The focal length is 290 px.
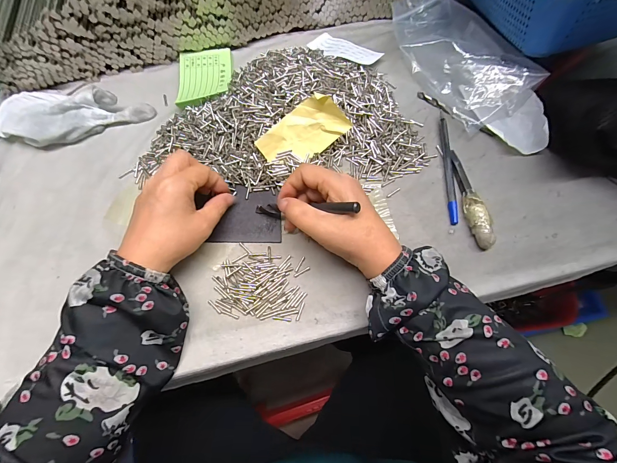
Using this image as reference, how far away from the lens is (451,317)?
213mm

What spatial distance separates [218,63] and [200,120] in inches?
4.16

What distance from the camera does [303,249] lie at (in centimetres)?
29.1

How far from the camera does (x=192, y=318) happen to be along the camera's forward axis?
26.8 cm

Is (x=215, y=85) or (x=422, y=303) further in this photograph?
(x=215, y=85)

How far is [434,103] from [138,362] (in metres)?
0.407

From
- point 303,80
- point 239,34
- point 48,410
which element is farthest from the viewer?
point 239,34

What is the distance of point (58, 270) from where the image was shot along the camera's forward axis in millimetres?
289

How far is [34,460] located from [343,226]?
264 mm

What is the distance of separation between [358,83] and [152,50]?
0.266 m

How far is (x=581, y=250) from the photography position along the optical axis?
0.280 metres

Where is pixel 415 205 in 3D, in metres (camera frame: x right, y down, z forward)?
(0.115, -0.027, 0.306)

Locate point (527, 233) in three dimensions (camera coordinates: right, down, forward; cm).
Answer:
(22.4, 0.2, 29.2)

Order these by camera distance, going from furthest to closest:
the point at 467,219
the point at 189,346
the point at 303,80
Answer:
the point at 303,80
the point at 467,219
the point at 189,346

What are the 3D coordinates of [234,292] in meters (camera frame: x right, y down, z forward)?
(-0.072, 0.059, 0.275)

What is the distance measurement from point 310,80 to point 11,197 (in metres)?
0.356

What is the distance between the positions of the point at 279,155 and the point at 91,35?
258 millimetres

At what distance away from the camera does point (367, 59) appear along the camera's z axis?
1.184 ft

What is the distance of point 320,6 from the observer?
36.9cm

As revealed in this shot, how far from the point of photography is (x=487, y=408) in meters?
0.201

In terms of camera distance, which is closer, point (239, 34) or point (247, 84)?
point (247, 84)

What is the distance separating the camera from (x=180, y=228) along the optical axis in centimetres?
24.1

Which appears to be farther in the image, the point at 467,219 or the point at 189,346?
the point at 467,219
